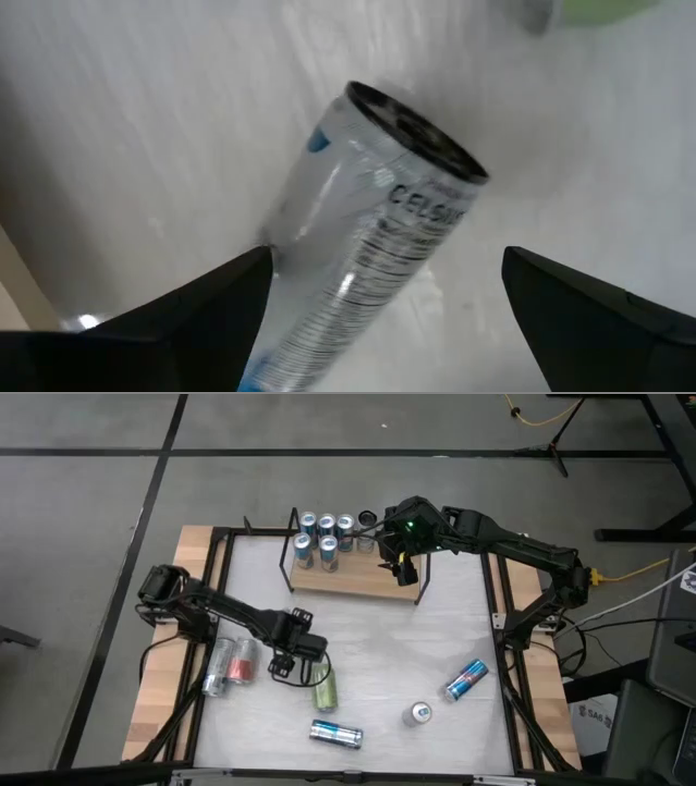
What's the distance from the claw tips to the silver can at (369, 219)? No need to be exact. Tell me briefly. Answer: Roughly 2 centimeters.
